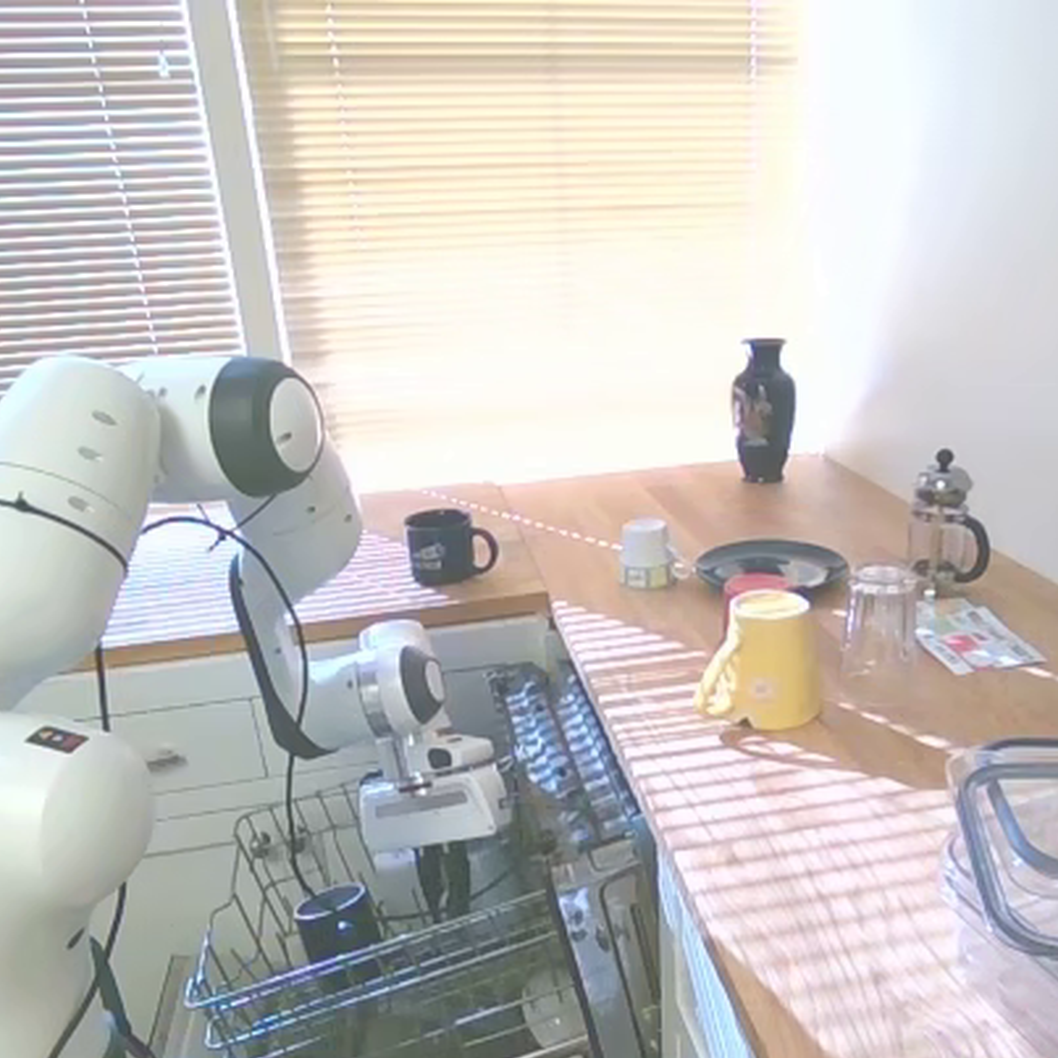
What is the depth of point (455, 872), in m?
1.152
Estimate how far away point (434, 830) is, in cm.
115.2
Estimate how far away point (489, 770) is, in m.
1.136
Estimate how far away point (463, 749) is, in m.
1.121
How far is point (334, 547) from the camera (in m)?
0.914
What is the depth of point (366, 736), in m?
1.075
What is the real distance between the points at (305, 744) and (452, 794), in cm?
17.1
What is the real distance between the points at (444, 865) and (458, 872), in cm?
1.7
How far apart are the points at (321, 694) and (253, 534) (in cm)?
21.5
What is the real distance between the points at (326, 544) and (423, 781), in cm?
34.6
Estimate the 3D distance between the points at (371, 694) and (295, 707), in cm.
7.8
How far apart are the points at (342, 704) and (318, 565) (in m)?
0.189
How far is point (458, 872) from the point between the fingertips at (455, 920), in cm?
5.8
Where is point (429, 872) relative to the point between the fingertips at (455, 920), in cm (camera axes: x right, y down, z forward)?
-3.0, -5.3, 0.3
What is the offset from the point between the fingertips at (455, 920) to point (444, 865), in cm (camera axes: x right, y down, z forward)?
-1.0, -6.5, -1.1
